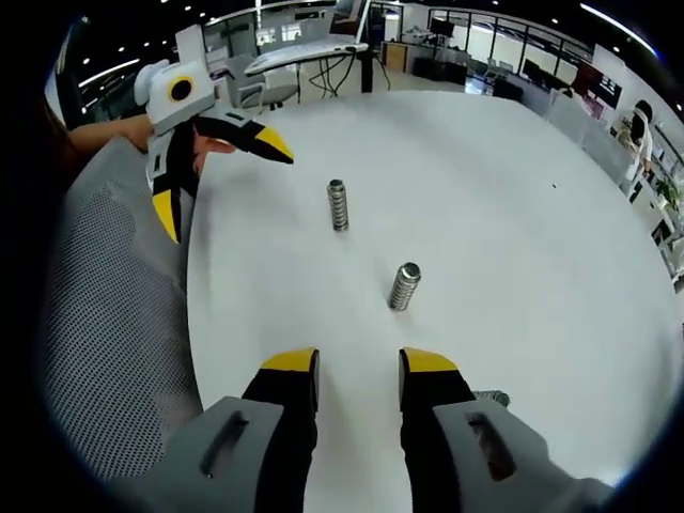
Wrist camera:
how about the surface at (401, 68), is it farther than 800 centimeters from the camera
no

how about the white table at (512, 213), is it farther than 10 centimeters from the camera
yes

how about the surface at (516, 335), is it farther than 30 centimeters from the camera
no

how about the surface at (183, 207), is it farther than 50 centimeters from the camera
no

how about the surface at (235, 356), is it farther than 8 centimeters from the camera
yes

how about the surface at (307, 121), is it farther than 20 centimeters from the camera
yes

What's the distance between the white table at (512, 213) and the surface at (516, 335)?
16.8 centimeters

